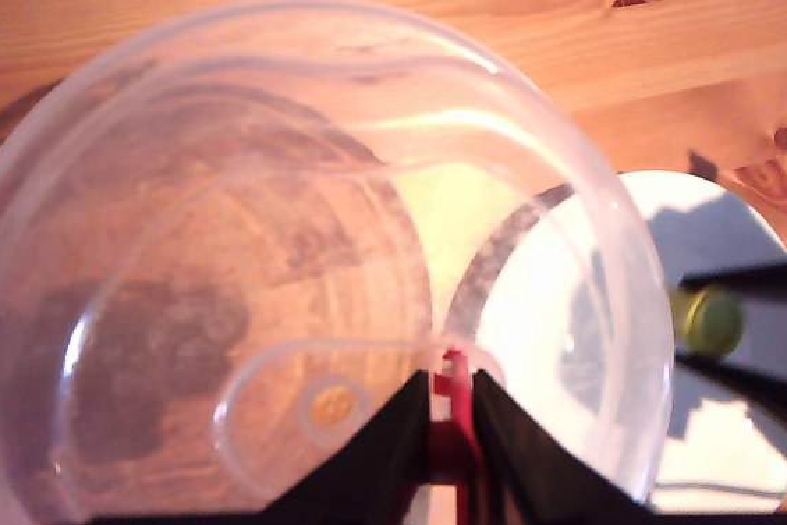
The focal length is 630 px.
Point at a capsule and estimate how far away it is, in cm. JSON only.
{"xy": [706, 318], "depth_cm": 25.6}
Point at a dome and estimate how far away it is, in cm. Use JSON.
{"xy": [295, 259], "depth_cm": 26.4}
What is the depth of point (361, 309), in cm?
27.4
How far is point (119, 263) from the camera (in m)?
0.241
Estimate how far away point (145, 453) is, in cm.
24.2
